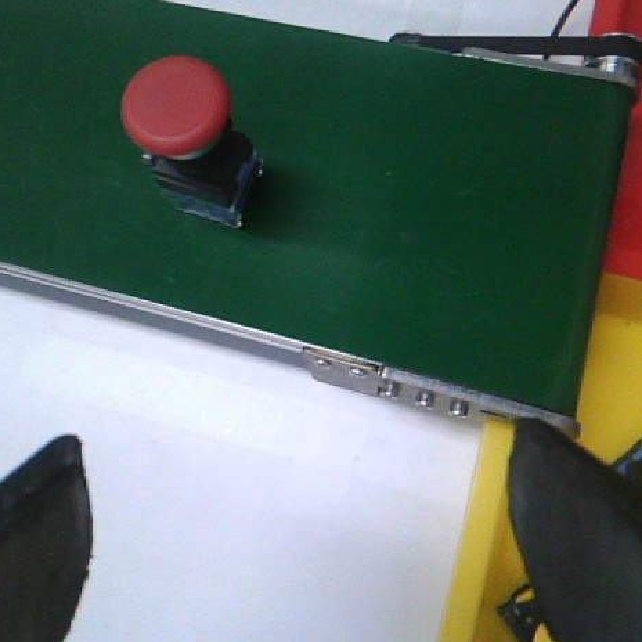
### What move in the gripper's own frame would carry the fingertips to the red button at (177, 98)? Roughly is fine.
The end effector reaches the red button at (177, 98) with its fingertips after moving 4cm to the left, 5cm up and 14cm forward.

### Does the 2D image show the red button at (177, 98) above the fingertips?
Yes.

